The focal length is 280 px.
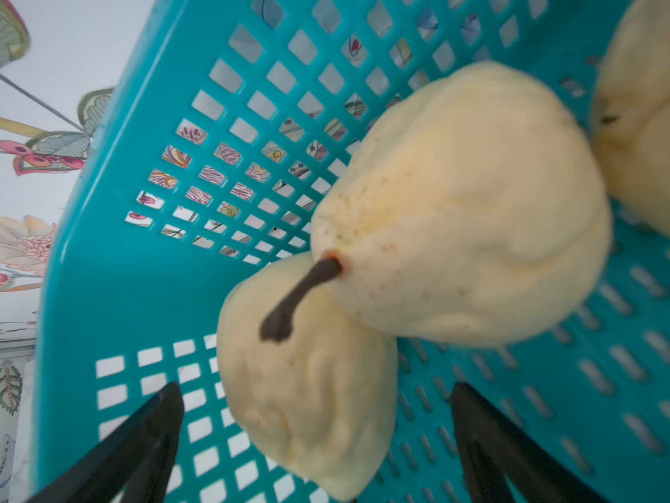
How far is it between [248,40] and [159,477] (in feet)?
0.405

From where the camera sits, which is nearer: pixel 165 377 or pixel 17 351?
pixel 165 377

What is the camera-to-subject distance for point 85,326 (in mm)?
100

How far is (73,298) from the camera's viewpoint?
0.101 metres

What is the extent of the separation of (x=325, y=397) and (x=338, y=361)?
0.036ft

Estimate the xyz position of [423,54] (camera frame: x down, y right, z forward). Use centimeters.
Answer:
(-6.4, 3.0, 9.7)

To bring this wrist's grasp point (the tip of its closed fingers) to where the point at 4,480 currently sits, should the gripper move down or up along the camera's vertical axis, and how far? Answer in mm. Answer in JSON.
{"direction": "down", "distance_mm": 374}

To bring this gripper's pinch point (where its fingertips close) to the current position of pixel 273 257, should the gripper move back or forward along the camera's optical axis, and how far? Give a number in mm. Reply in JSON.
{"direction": "forward", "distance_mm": 45}

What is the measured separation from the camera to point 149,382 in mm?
105

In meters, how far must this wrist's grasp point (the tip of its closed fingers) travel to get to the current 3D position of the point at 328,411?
0.009

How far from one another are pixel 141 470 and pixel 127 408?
28mm

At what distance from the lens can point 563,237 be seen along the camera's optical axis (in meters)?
0.057

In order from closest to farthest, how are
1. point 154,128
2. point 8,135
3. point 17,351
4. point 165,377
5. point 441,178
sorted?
1. point 441,178
2. point 154,128
3. point 165,377
4. point 8,135
5. point 17,351

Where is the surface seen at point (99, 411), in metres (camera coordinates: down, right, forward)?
(0.051, -0.081, 0.093)

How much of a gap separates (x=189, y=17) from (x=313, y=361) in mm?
95

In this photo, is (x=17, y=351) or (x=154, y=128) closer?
(x=154, y=128)

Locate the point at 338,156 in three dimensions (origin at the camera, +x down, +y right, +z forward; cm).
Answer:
(-3.6, 0.1, 11.3)

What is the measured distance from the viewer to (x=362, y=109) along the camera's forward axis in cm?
10.6

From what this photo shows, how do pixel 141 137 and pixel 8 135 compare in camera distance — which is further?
pixel 8 135

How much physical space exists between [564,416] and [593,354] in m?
0.021

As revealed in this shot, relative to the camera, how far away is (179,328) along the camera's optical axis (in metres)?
0.119

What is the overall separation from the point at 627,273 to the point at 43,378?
0.621ft

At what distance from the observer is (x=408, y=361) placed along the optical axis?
12.6 cm

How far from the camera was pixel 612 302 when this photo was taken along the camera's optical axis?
94mm

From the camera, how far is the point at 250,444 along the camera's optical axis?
0.117 meters

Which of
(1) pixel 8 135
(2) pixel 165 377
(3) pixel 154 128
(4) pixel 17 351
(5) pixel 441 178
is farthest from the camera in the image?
(4) pixel 17 351

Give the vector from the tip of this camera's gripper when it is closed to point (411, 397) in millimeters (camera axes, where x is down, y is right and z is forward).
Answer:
(10, 38, 27)
